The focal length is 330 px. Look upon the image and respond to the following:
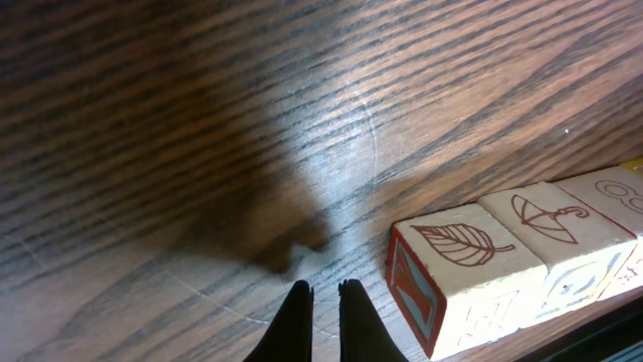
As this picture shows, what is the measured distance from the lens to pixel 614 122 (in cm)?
10.5

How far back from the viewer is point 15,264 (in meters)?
0.07

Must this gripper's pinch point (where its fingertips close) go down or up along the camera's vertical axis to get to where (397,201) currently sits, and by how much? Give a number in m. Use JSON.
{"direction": "up", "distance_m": 0.028}

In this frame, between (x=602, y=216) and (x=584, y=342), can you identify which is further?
(x=584, y=342)

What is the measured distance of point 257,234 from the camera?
0.09 m

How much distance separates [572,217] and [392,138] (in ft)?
0.20

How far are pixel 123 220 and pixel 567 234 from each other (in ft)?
0.38

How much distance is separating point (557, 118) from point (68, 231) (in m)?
0.13

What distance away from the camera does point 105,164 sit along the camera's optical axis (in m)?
0.07

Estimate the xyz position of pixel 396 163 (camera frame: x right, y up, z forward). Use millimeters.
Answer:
(20, 5, 87)

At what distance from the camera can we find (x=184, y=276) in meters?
0.09

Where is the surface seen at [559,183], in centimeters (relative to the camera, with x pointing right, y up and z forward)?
(8.1, -0.1, 11.1)

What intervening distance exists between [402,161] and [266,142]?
0.04 m

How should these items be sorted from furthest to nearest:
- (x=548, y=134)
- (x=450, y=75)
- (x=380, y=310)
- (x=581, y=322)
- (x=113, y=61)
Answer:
(x=581, y=322)
(x=380, y=310)
(x=548, y=134)
(x=450, y=75)
(x=113, y=61)

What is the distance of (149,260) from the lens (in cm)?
8.1

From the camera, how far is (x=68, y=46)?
0.174 feet

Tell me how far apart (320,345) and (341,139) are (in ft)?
0.29

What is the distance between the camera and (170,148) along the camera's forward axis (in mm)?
67

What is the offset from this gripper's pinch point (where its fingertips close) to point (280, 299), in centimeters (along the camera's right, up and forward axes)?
(-1.2, -0.4, 0.9)

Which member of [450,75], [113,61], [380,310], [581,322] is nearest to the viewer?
[113,61]

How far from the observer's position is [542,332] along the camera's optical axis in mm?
193

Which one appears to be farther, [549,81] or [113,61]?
[549,81]

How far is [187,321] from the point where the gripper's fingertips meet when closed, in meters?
0.04

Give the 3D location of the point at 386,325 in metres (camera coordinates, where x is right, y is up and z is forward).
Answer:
(0.026, -0.059, 0.134)

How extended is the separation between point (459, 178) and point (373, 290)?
0.05 m

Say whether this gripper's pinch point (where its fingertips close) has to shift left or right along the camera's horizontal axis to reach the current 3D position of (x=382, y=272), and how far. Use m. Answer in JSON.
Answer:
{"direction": "right", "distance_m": 0.021}
